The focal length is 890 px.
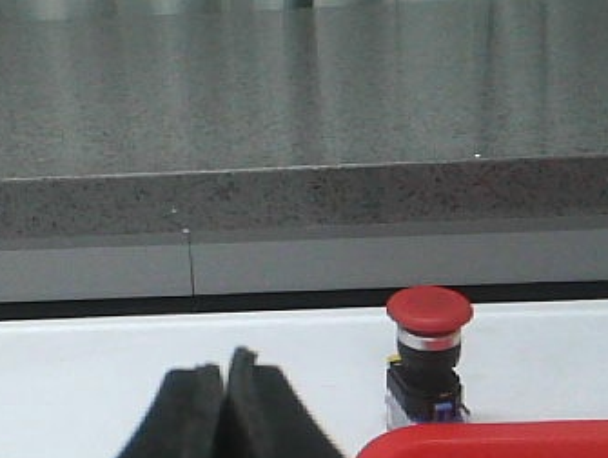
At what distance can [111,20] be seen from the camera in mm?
1092

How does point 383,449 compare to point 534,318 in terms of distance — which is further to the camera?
point 534,318

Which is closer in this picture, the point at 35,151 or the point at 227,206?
the point at 227,206

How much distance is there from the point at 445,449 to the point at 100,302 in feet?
0.90

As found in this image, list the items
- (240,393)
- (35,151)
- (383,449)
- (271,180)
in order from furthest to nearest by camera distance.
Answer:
(35,151) > (271,180) > (383,449) > (240,393)

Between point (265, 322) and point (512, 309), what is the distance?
153 millimetres

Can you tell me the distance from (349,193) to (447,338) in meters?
0.16

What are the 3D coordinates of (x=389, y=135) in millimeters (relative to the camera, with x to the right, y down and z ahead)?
(55, -61, 589)

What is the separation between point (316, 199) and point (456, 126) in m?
0.12

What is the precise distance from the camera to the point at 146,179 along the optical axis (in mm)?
532

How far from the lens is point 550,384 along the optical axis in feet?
1.61

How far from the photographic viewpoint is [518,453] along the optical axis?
1.296 ft

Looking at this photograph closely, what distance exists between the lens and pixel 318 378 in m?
0.50

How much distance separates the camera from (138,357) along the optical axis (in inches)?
20.60

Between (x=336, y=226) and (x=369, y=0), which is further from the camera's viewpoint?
(x=369, y=0)

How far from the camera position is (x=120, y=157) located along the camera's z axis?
0.57 metres

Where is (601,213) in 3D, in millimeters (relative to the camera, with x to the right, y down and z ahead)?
(177, -9, 554)

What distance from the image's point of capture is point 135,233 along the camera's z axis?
547 millimetres

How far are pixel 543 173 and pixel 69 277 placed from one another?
11.79 inches

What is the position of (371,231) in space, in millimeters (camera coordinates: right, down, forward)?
(41, 2, 554)

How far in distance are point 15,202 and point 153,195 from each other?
0.09 m

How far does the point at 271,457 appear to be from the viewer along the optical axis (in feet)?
0.30

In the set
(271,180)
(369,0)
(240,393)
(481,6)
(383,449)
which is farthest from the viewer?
(369,0)
